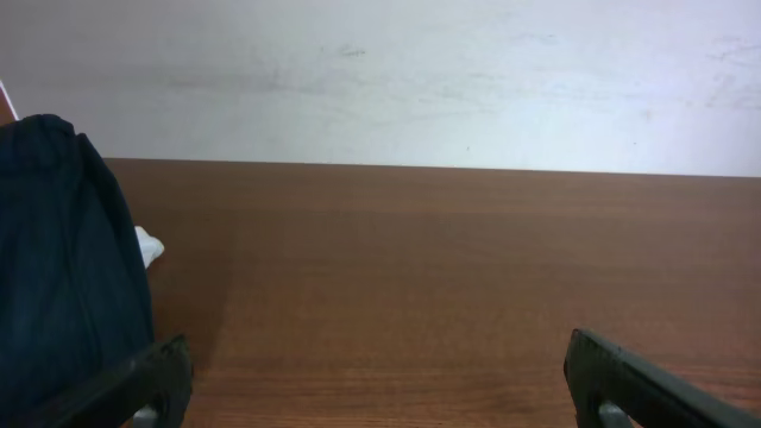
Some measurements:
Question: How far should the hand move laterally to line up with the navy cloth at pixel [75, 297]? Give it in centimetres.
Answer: Left by 18.7cm.

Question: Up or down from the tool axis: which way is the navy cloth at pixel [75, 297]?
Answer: Down.

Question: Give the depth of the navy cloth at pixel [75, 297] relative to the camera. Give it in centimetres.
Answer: ~23.4cm.

